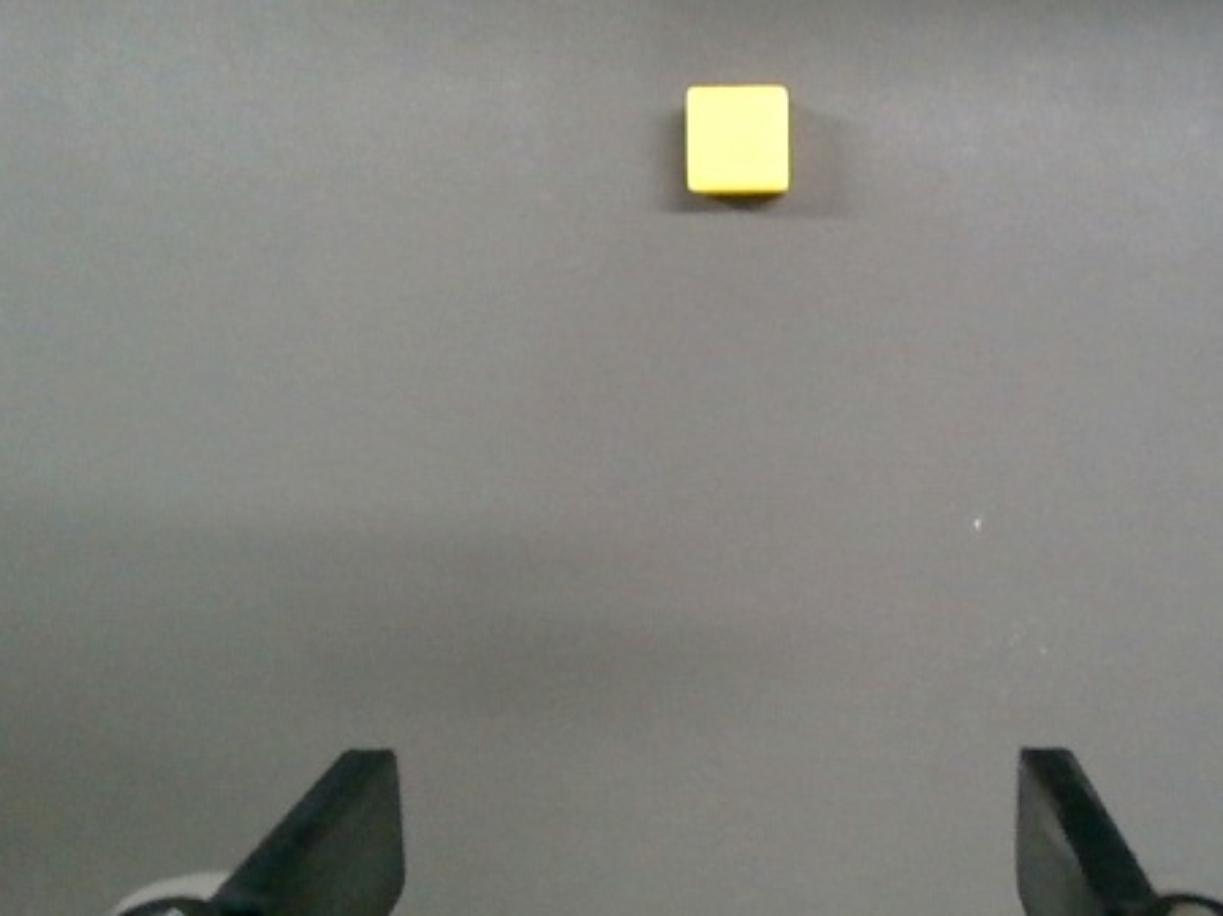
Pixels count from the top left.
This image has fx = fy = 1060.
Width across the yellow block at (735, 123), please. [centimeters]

4.9cm

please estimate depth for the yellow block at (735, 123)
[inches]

20.3in

